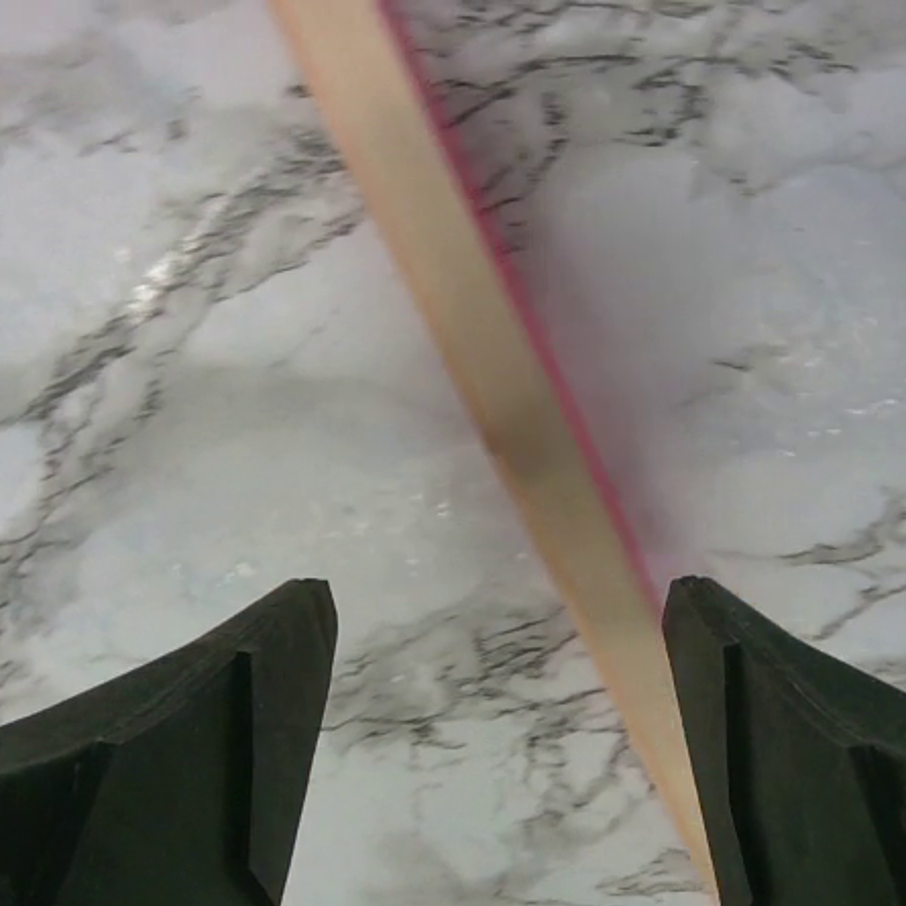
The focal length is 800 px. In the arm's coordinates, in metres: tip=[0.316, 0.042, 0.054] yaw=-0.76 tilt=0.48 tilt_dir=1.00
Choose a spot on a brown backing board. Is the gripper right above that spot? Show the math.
Brown backing board: pixel (349, 49)
Where the gripper would land: (519, 523)
Offset right in the image ≈ -0.028 m
Offset up in the image ≈ 0.093 m
Image right, in the arm's axes = (cos(yaw), sin(yaw)) = (cos(-0.76), sin(-0.76)) = (0.725, -0.689)
Image up, in the arm's axes = (-sin(yaw), cos(yaw)) = (0.689, 0.725)
Move = offset right × image right + offset up × image up = -0.028 × (0.725, -0.689) + 0.093 × (0.689, 0.725) = (0.044, 0.087) m
Goal = tip + move = (0.316, 0.042) + (0.044, 0.087) = (0.360, 0.129) m
Length of the move = √(0.044² + 0.087²) = 0.097 m
Lined up (within 0.02 m)? 0.097 ≥ 0.02, so no
